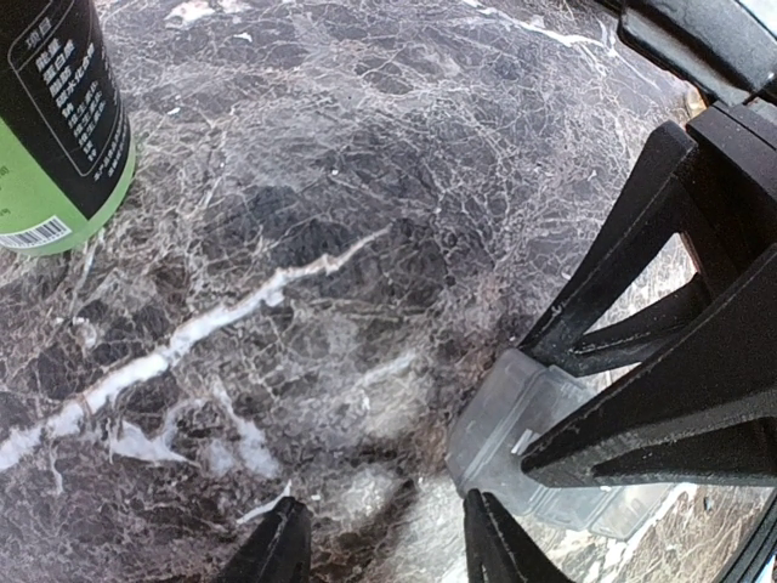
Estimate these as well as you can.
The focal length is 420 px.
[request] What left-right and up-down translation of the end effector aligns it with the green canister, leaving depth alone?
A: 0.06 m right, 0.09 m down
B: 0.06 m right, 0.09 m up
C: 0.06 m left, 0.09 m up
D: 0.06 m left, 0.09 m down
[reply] C
